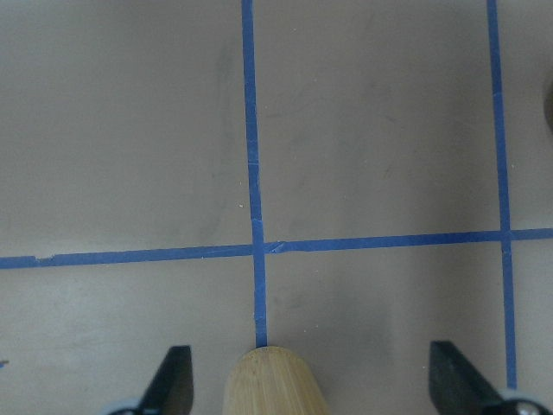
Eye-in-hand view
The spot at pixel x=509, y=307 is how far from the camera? Roughly 38.1 cm.
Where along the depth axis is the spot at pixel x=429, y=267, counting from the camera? It's roughly 37.3 cm from the lens.
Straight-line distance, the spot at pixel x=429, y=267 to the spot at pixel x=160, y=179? About 25.8 cm, straight-line.
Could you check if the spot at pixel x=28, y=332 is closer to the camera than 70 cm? yes
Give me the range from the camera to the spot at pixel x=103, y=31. I'd estimate 34.7 cm.
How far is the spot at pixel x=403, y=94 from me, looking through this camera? About 37.2 cm from the camera.
